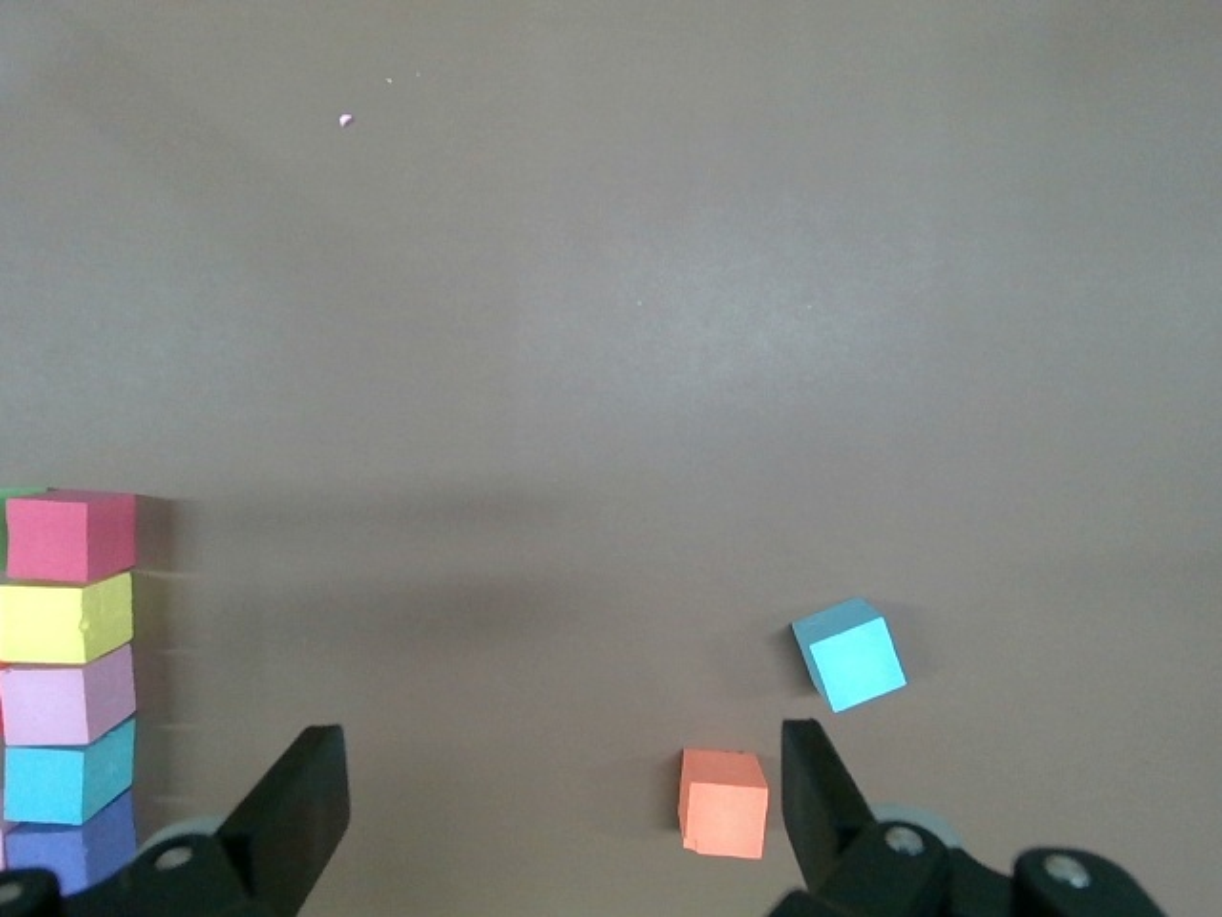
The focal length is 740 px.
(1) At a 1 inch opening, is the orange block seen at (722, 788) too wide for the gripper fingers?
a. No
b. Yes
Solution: b. Yes
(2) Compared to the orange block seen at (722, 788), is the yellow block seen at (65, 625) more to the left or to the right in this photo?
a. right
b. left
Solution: b. left
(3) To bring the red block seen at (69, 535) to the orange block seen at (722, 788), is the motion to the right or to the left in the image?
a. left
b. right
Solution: b. right
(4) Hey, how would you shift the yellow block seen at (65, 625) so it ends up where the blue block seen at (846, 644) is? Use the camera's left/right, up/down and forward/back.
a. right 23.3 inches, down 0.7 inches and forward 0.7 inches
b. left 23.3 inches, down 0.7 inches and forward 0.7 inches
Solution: a. right 23.3 inches, down 0.7 inches and forward 0.7 inches
